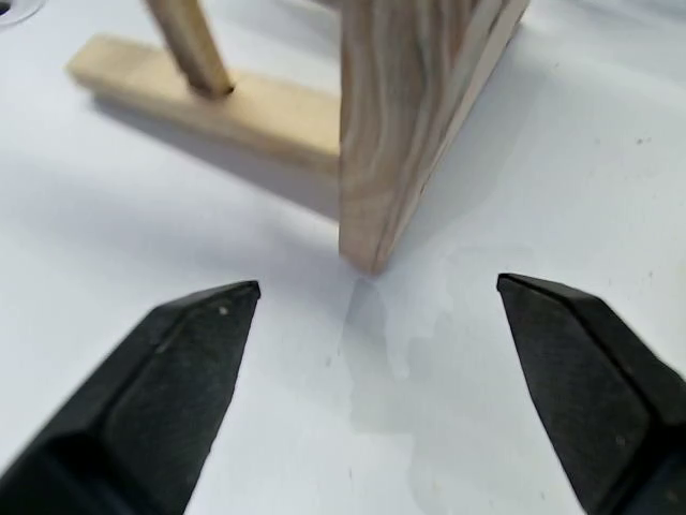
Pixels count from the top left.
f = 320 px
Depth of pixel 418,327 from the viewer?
Looks like 160 mm.
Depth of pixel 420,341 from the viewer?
Looks like 158 mm.
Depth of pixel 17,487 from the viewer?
Looks like 40 mm.
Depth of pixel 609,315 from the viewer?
Looks like 65 mm.
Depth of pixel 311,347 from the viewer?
Looks like 158 mm.
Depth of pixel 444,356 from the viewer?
Looks like 155 mm.
